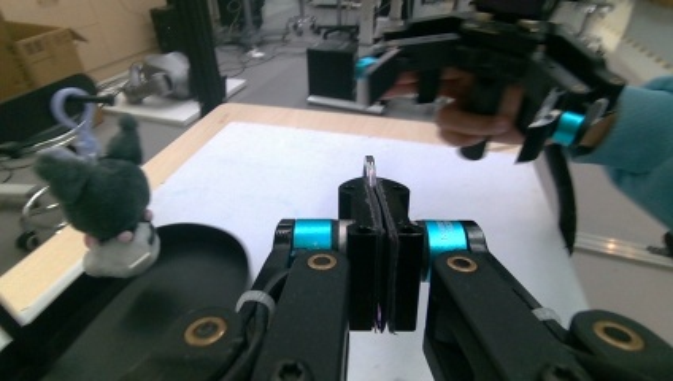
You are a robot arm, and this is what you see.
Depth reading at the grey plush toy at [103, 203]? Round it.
approximately 25 centimetres
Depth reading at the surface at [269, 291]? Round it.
approximately 7 centimetres
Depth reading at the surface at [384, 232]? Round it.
approximately 8 centimetres
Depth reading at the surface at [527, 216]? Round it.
approximately 42 centimetres
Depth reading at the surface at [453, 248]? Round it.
approximately 8 centimetres
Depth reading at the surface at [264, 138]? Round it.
approximately 57 centimetres
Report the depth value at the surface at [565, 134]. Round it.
approximately 18 centimetres
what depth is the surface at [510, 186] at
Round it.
approximately 47 centimetres
